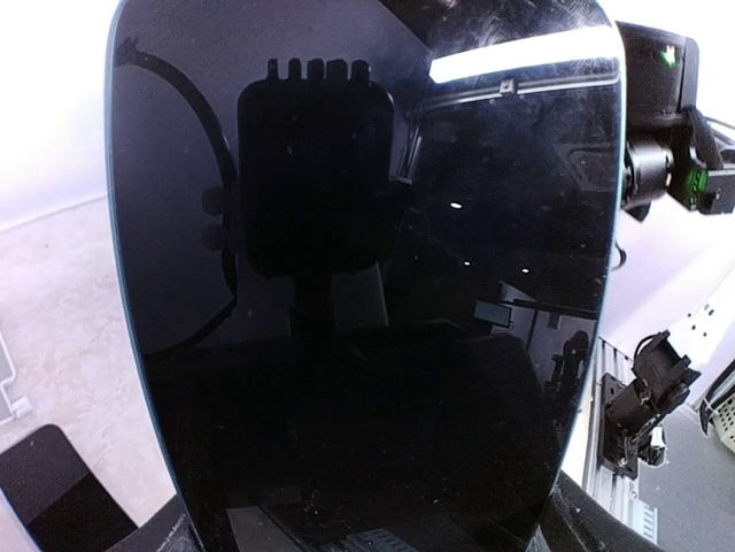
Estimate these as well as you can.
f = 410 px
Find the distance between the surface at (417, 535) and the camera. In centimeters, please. About 6.9cm from the camera.
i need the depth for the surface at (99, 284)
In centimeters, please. Around 36.4cm.
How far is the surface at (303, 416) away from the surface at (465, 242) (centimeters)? roughly 3.6cm
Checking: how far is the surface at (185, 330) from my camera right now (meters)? Roughly 0.054m from the viewpoint.
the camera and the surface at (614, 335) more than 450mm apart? yes
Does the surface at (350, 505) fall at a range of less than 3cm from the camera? no
